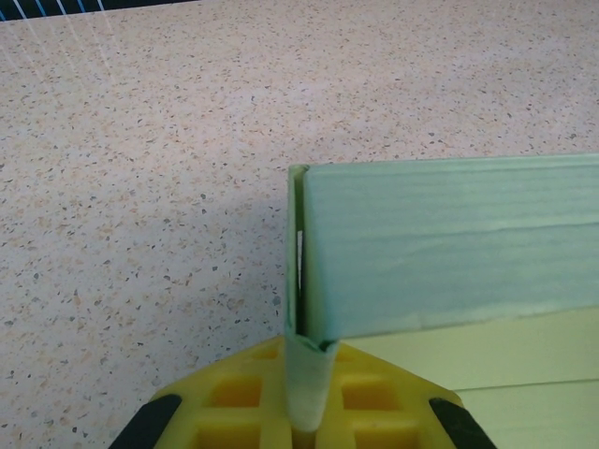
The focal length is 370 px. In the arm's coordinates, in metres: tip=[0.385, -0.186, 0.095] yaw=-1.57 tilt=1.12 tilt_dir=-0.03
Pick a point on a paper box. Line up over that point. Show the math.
Paper box: at (449, 243)
Where the gripper would land: (304, 357)
Offset right in the picture ≈ 0.020 m
Offset up in the picture ≈ 0.003 m
Picture right, in the arm's axes = (cos(yaw), sin(yaw)) = (cos(-1.57), sin(-1.57)) = (0.001, -1.000)
Picture up, in the arm's axes = (-sin(yaw), cos(yaw)) = (1.000, 0.001)
Move = offset right * picture right + offset up * picture up = 0.020 * (0.001, -1.000) + 0.003 * (1.000, 0.001) = (0.003, -0.020) m
Goal = tip + move = (0.385, -0.186) + (0.003, -0.020) = (0.388, -0.206) m
Distance to move = sqrt(0.003^2 + (-0.020)^2) = 0.02022 m
Lined up to begin with (within 0.02 m)? 0.02022 >= 0.02, so no
